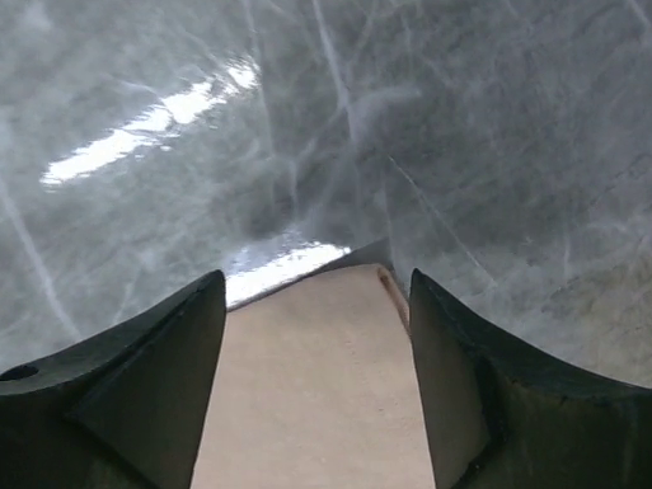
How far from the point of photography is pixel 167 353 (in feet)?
0.332

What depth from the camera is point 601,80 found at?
0.433 feet

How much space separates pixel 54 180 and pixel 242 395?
10.2cm

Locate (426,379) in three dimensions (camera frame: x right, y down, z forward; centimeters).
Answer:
(2.5, 3.3, 12.3)

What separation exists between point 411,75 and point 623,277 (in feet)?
0.308

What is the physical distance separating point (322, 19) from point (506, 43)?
50mm

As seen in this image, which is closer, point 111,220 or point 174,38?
point 174,38

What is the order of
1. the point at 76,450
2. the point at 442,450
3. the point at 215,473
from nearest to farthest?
1. the point at 76,450
2. the point at 442,450
3. the point at 215,473

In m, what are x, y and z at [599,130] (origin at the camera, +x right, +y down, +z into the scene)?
(0.077, -0.032, 0.138)

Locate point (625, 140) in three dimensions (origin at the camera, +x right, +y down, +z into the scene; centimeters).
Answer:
(8.5, -3.0, 13.8)

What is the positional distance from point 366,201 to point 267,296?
49 mm

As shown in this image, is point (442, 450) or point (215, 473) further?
point (215, 473)

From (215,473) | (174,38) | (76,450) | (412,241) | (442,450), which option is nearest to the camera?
(76,450)

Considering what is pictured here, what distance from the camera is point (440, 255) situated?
160 mm

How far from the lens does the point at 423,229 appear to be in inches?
6.16

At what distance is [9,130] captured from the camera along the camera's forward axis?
6.10 inches

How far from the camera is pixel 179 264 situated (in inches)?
6.73

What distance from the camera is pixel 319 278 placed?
168 millimetres

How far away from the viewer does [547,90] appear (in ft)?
0.442

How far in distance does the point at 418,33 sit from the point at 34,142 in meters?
0.122

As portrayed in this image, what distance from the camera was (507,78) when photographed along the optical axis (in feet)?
0.440

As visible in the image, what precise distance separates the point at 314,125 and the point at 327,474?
14.5cm

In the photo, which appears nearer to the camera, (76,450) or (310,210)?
(76,450)
